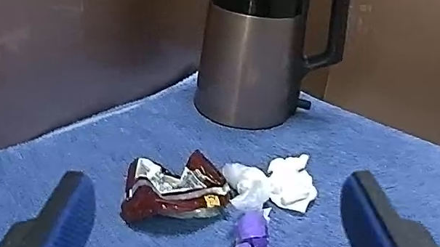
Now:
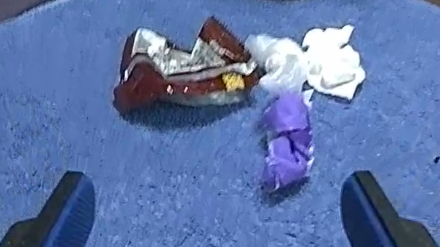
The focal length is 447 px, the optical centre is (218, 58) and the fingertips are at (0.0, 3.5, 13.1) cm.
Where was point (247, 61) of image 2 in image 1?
[223, 185]
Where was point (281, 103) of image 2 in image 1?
[246, 218]
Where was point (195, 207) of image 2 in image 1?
out of view
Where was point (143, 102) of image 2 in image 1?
[144, 215]
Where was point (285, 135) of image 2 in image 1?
[248, 241]
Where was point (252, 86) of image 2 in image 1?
[226, 204]
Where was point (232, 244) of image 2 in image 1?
out of view
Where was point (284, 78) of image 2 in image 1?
[249, 199]
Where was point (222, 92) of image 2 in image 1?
[204, 208]
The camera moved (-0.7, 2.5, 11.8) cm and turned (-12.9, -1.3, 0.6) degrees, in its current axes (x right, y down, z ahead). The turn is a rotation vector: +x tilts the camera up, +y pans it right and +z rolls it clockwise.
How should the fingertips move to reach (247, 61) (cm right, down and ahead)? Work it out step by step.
In image 1: (223, 185)
Lens distortion: too large to triangulate
Depth ≈ 35.5 cm
Right of the camera = (x - centre x) × depth / focal length = (247 - 218) × 35.5 / 447 = 2.3 cm
Down from the camera = (y - centre y) × depth / focal length = (61 - 58) × 35.5 / 447 = 0.2 cm
From the fingertips = (right, down, depth) - fingertips = (2.3, 0.2, 35.5) - (0.0, 3.5, 13.1) = (2.3, -3.3, 22.4) cm
Between the fingers? no
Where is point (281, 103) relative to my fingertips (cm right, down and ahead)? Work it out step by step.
In image 1: (246, 218)
Lens distortion: small
Corrected for the turn = (246, 218) rotated by (12.9, 1.3, -0.6) degrees = (256, 111)
Shift in x = 256 - 281 = -25 px
Pixels from centre = 256 - 218 = 38 px
Depth = (focal length × move right - pixels from centre × move ahead) / shift = (447 × (-0.7) - 38 × 11.8) / (-25) = (-312.9 - 448.4) / (-25) = -761.3 / (-25) = 30.5 cm
Right of the camera = (x - centre x) × depth / focal length = (281 - 218) × 30.5 / 447 = 4.3 cm
Down from the camera = (y - centre y) × depth / focal length = (103 - 58) × 30.5 / 447 = 3.1 cm
From the fingertips = (right, down, depth) - fingertips = (4.3, 3.1, 30.5) - (0.0, 3.5, 13.1) = (4.3, -0.4, 17.4) cm
Between the fingers? no
